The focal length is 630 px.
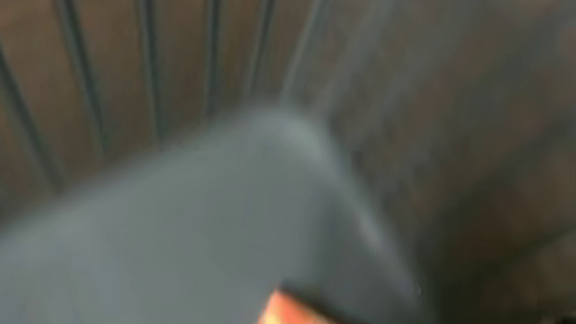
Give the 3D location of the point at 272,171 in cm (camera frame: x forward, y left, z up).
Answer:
(43.7, 1.2, -0.6)

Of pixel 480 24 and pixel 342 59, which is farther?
pixel 342 59

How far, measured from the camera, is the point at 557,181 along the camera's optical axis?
286mm

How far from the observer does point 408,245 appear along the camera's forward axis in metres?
0.417

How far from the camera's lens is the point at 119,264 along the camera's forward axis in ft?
1.287

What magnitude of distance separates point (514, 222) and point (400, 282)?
11.9cm

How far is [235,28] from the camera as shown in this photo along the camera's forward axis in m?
0.398

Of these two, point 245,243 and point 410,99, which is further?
point 245,243

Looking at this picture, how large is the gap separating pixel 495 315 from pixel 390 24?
171 millimetres

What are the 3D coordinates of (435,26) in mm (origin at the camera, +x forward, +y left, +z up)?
(303, -69, 65)

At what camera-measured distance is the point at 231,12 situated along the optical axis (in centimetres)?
38.4

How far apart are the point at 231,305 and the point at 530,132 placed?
20.6 cm

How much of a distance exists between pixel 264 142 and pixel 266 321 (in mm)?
126

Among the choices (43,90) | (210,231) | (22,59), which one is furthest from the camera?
(210,231)

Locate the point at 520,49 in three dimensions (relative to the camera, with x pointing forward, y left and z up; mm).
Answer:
(269, -96, 47)

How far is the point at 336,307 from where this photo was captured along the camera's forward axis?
409mm

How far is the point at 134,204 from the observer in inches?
16.12

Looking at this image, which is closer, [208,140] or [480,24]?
[480,24]

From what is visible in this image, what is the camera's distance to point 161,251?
1.315 ft

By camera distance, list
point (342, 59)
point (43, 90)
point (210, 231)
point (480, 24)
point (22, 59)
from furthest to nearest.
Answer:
point (210, 231) > point (342, 59) > point (43, 90) > point (22, 59) > point (480, 24)

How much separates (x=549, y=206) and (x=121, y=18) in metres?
0.232

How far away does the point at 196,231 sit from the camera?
16.16 inches

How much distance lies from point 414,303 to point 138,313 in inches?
6.87
